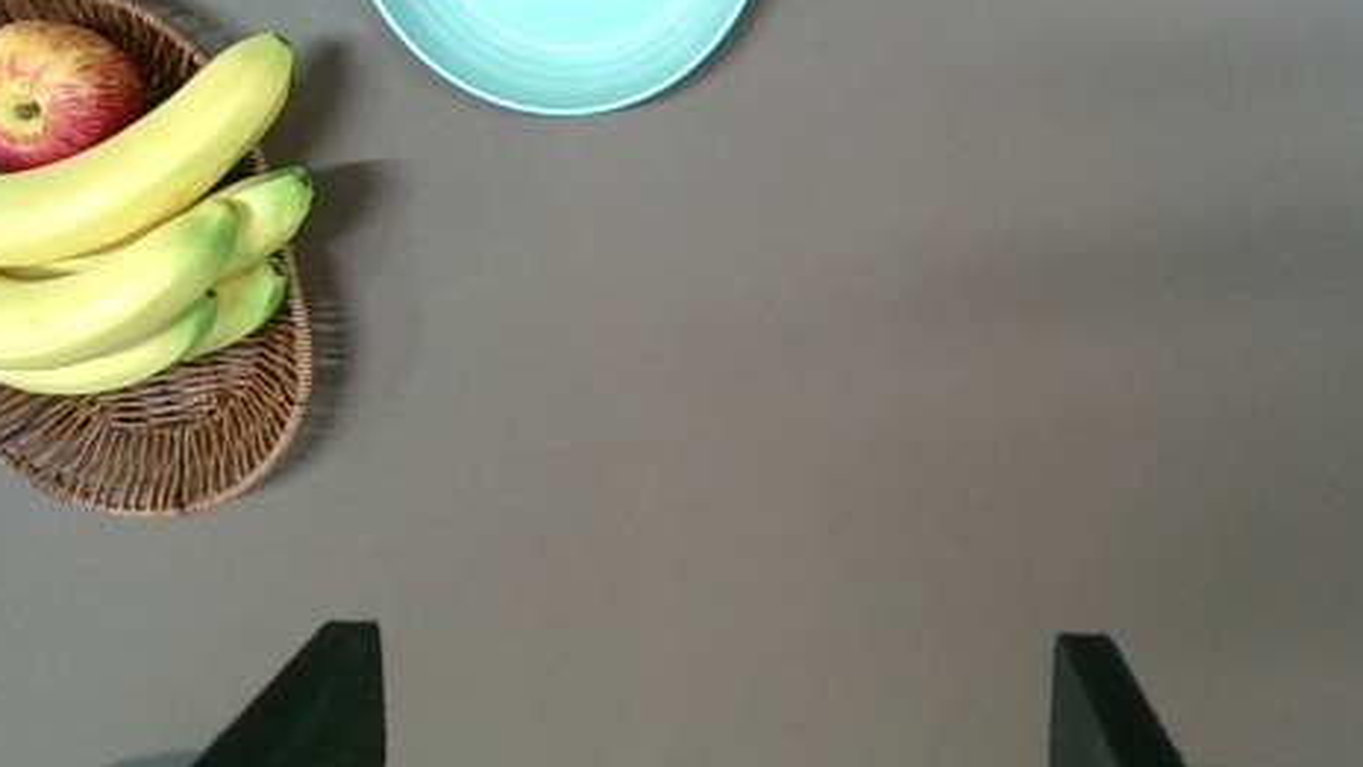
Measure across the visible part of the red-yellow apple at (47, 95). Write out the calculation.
True size ≈ 6.3 cm
Opposite edges: (18, 20), (71, 154)
Size in the image = √((71 - 18)² + (154 - 20)²) = 144 px
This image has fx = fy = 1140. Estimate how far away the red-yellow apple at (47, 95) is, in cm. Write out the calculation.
Depth = focal length · true size / size in the image = 1140 · 6.3 / 144 = 49.9 cm
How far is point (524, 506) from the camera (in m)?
0.63
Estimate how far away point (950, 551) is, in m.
0.63
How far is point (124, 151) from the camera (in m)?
0.50
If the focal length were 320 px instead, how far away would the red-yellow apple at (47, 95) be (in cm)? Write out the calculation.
Depth = focal length · true size / size in the image = 320 · 6.3 / 144 = 14.0 cm
